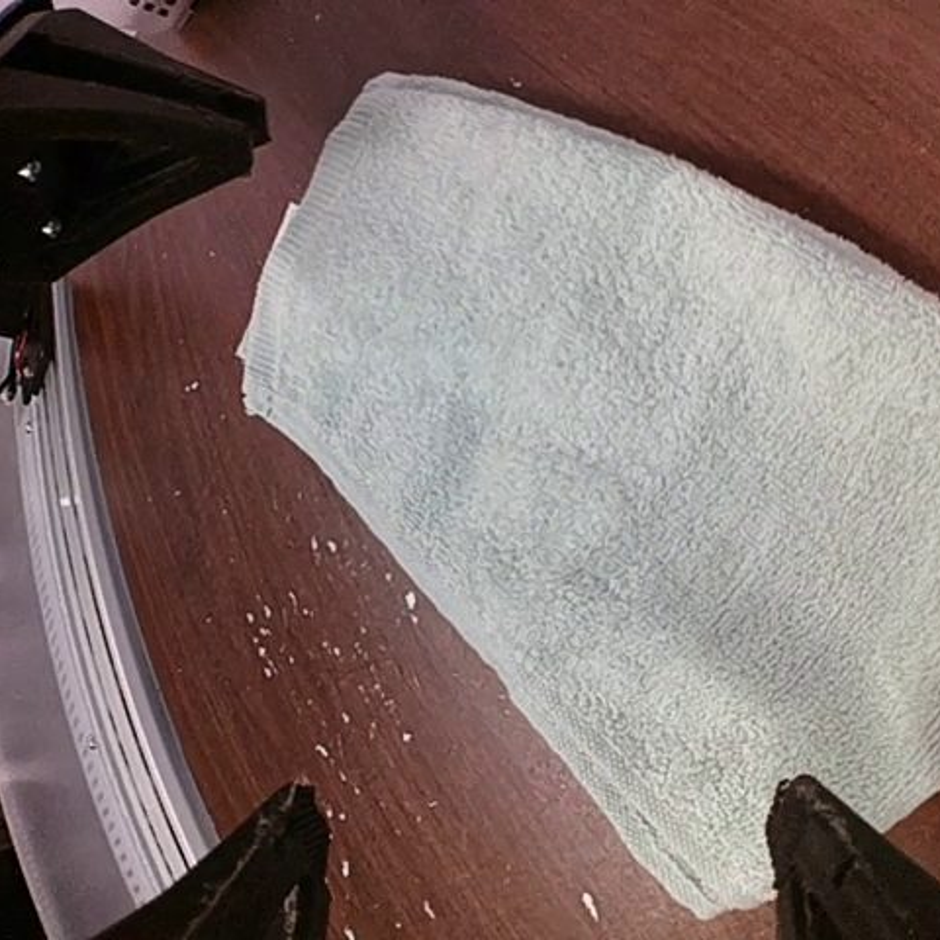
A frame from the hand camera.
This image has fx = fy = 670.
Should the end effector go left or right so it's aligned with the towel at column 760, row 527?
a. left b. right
b
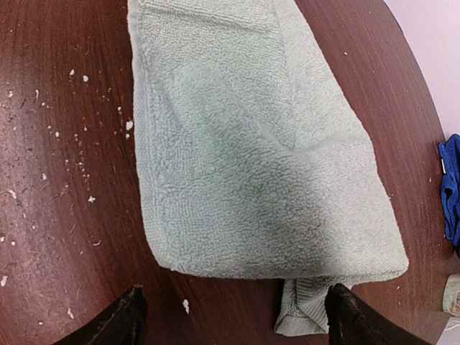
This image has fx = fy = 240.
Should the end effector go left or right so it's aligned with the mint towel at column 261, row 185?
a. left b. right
b
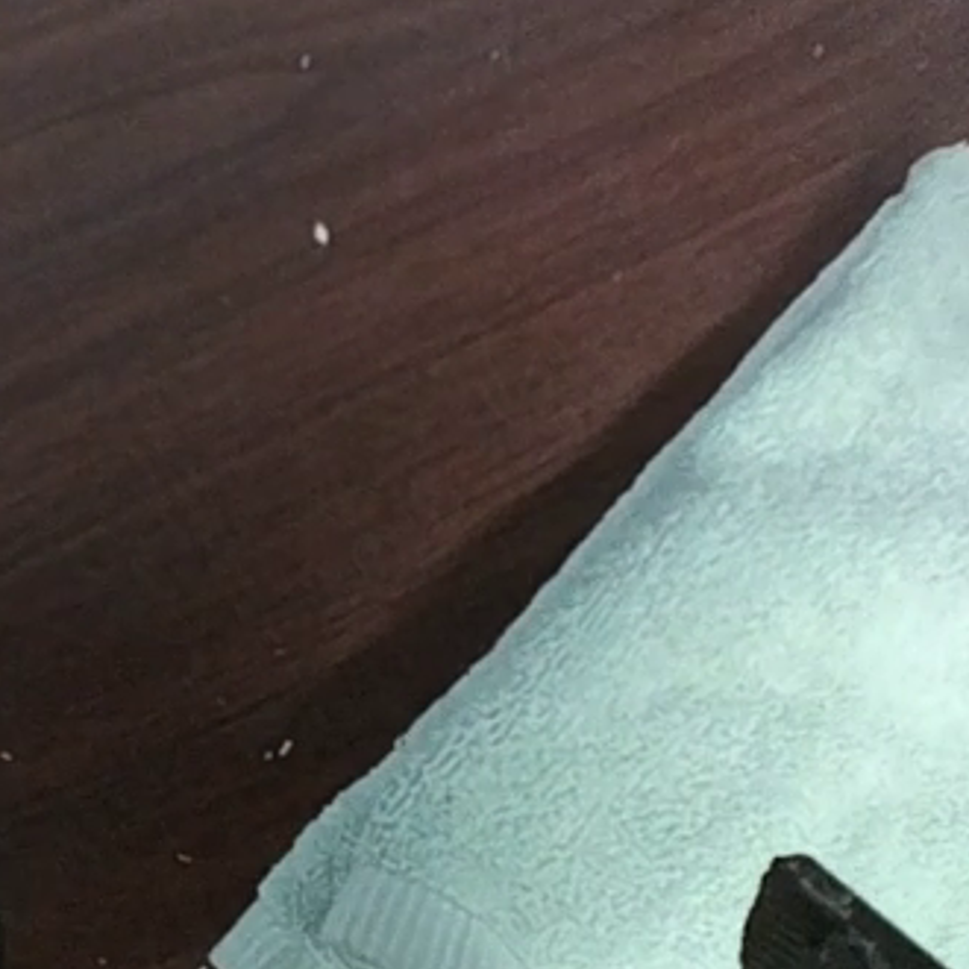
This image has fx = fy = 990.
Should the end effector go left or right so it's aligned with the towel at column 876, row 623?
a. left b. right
b
